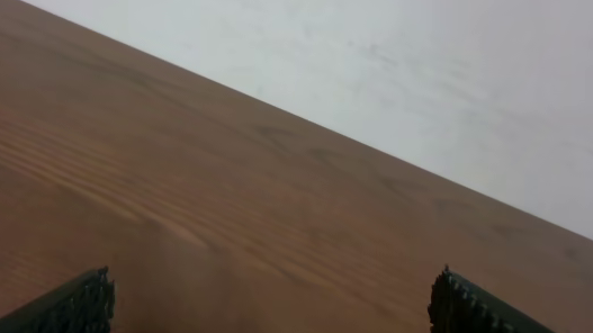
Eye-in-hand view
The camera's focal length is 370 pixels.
The scene depth at pixel (500, 71) is 56.7 centimeters.
The scene depth at pixel (529, 54) is 55.2 centimeters.
Relative to the camera, pixel (84, 129) sits at a depth of 36.8 centimeters.
The z-distance from the camera to pixel (501, 55) is 55.5 centimeters.
